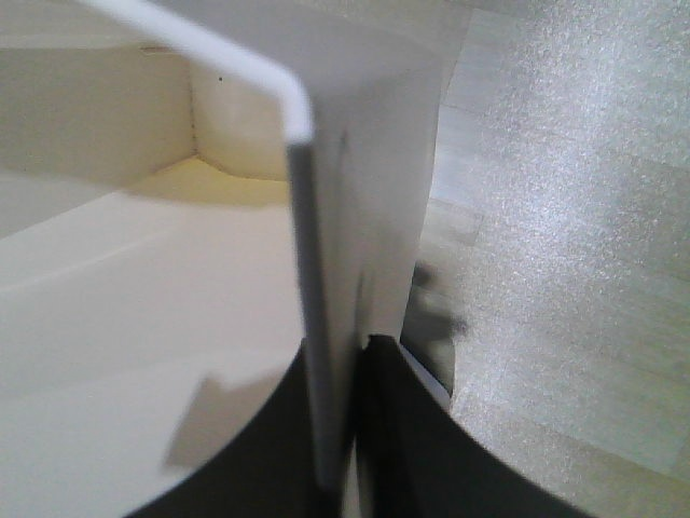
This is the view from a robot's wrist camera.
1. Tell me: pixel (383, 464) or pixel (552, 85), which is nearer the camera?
Pixel (383, 464)
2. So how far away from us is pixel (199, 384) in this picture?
22.6 centimeters
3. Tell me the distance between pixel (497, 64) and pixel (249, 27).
69.2 centimeters
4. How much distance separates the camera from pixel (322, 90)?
7.4 centimeters
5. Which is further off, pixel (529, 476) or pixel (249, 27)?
Pixel (529, 476)
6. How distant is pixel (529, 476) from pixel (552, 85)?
53.6 centimeters
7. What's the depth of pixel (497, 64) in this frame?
72.3 centimeters
